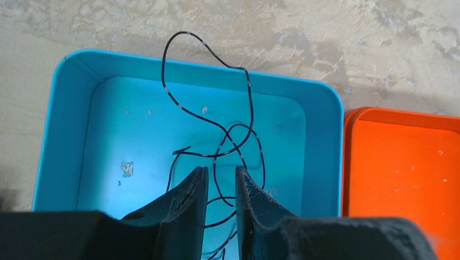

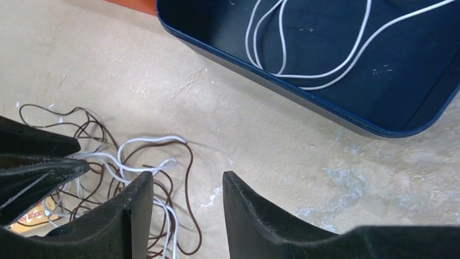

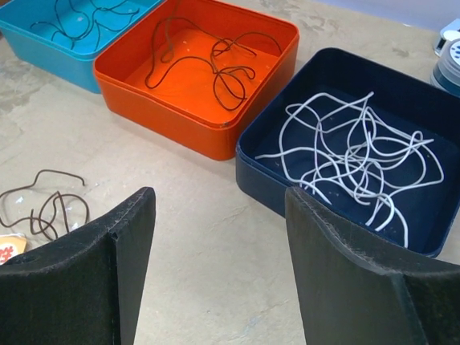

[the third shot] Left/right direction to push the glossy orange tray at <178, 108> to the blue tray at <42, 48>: left.
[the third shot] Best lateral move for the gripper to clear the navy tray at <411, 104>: left.
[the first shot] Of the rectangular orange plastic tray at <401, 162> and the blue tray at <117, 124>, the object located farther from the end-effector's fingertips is the rectangular orange plastic tray.
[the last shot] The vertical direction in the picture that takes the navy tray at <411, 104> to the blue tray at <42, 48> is up.
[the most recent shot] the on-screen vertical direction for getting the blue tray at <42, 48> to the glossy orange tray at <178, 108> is down
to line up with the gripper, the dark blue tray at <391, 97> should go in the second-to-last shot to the left.
